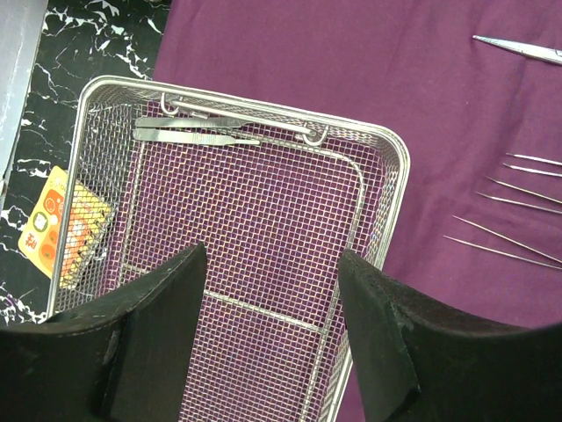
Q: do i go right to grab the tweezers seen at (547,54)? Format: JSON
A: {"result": true}
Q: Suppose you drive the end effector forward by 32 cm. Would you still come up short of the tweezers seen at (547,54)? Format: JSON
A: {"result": false}
